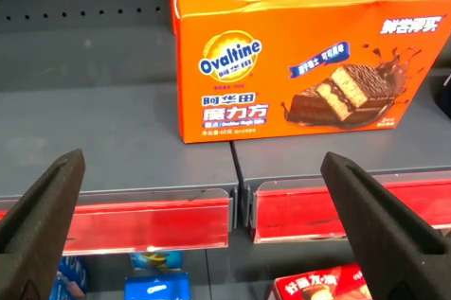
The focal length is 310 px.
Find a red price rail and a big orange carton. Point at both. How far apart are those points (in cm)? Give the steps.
Red price rail: at (118, 222), depth ≈ 22.3 cm
Big orange carton: at (308, 72), depth ≈ 21.0 cm
Offset in the image plane ≈ 16.8 cm
Depth offset = 22.3 − 21.0 = 1.3 cm
Distance = √(offset in the image plane² + depth offset²) = √(16.8² + 1.3²) = 16.9 cm
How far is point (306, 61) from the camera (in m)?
0.204
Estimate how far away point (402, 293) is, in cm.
7.8
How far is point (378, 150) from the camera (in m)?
0.237
